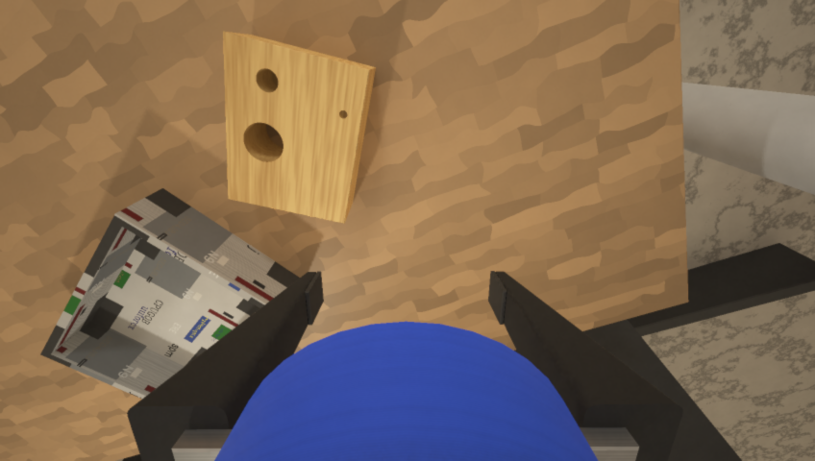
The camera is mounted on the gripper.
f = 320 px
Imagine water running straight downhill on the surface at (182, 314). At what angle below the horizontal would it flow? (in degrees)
around 0°
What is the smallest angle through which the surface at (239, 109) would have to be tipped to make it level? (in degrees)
around 0°
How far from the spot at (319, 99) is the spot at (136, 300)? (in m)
around 0.297 m
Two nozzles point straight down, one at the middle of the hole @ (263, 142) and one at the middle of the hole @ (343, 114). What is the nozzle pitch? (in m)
around 0.059 m
